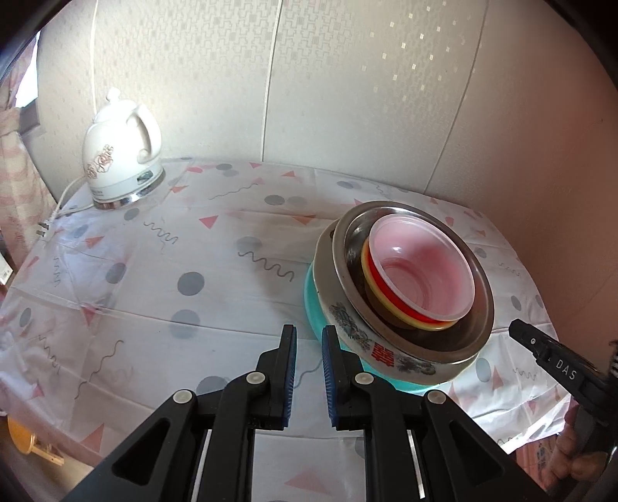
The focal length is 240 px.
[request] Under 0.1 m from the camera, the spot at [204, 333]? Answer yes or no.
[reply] No
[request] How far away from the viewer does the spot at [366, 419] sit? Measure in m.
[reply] Approximately 0.064 m
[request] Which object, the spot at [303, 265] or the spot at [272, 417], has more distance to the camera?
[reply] The spot at [303, 265]
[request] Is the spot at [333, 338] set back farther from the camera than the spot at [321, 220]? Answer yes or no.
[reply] No
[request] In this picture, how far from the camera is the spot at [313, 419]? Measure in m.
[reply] Approximately 0.161 m
